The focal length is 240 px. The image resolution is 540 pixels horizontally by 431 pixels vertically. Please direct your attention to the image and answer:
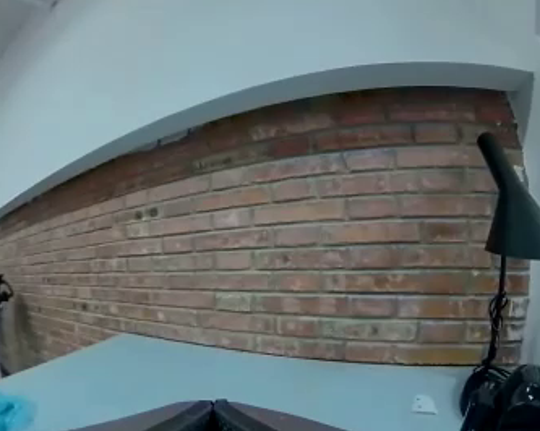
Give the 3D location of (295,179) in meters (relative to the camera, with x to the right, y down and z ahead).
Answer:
(0.067, -0.095, 0.662)

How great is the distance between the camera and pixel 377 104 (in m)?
0.63

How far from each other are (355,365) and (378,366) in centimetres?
5.7

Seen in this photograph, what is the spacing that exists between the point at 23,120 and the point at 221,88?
1.27 m

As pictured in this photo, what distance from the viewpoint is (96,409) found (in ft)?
0.95

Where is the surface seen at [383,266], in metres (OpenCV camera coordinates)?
(0.275, 0.112, 0.578)

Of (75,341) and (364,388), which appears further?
(75,341)

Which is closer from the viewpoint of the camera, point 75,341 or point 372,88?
point 372,88

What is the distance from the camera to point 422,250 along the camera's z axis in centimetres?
56.1

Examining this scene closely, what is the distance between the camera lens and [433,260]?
0.55 meters

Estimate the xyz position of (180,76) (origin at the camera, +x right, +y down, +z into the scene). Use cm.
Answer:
(-22.4, -39.2, 63.5)

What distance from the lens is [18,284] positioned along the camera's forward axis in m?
1.05

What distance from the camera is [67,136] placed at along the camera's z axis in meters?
0.78

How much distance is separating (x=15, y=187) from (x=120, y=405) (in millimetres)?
1338

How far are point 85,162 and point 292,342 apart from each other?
0.95m

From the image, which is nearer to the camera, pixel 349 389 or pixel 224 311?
pixel 349 389

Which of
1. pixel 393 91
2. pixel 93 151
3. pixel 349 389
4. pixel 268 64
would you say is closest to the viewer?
pixel 349 389

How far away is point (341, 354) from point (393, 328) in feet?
0.47

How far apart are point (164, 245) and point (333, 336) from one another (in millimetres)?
575

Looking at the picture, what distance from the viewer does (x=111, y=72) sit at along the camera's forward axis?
73.4cm

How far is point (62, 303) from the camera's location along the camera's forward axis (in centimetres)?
88.2

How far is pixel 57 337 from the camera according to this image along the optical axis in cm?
87.9

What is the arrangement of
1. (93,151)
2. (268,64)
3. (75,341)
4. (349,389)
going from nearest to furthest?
(349,389)
(268,64)
(93,151)
(75,341)
